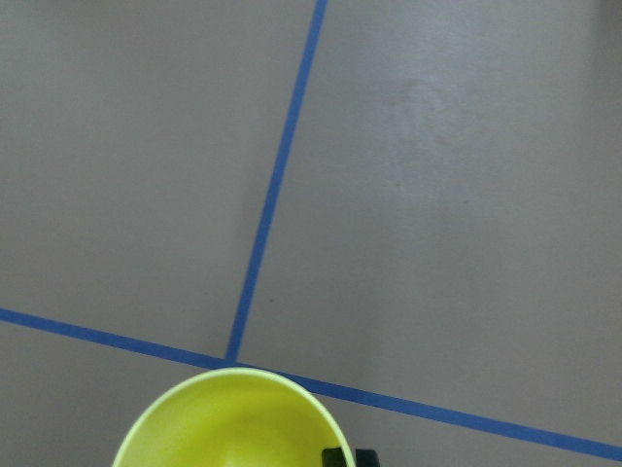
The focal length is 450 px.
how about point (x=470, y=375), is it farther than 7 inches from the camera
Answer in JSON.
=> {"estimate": true}
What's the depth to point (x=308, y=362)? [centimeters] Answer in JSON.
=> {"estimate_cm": 35.1}
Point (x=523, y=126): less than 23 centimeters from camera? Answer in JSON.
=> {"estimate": false}
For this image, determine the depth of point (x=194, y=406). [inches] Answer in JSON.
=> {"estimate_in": 7.2}
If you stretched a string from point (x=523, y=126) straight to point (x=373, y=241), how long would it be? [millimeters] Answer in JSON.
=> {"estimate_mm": 159}
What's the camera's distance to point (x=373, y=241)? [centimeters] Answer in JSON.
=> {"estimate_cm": 36.5}
